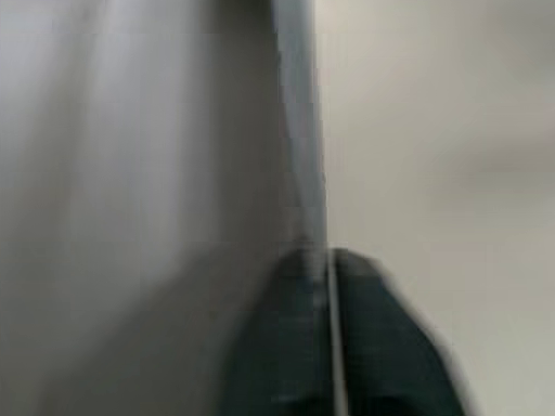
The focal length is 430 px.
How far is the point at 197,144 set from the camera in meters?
0.122

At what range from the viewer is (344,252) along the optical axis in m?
0.083

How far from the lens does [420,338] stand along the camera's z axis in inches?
2.58

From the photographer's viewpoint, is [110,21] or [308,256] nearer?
[308,256]

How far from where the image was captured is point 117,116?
0.124 m

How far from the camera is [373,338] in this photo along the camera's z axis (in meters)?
0.064

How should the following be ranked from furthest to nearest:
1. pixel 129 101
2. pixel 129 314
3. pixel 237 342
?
pixel 129 101 > pixel 129 314 > pixel 237 342

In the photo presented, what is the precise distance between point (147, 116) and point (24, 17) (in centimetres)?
5.7

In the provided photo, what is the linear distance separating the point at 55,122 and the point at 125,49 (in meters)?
0.035

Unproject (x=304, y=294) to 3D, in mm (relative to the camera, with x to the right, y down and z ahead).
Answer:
(5, 15, 73)

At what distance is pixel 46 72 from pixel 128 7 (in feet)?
0.126

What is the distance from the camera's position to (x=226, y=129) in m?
0.125

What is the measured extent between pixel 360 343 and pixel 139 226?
0.211ft

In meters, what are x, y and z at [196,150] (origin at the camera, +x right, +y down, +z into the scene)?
(-0.022, -0.016, 0.121)

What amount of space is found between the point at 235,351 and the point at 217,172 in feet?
0.206

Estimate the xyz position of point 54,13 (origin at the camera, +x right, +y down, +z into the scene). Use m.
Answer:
(-0.073, -0.064, 0.141)

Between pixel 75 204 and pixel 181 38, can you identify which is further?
pixel 181 38

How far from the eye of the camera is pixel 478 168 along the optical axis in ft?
0.461

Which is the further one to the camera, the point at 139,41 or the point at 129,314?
the point at 139,41

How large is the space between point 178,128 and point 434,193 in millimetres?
79

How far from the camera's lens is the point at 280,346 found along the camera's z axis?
63 millimetres

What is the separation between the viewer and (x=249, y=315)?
6.9cm

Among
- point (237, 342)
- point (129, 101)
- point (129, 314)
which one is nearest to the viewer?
point (237, 342)
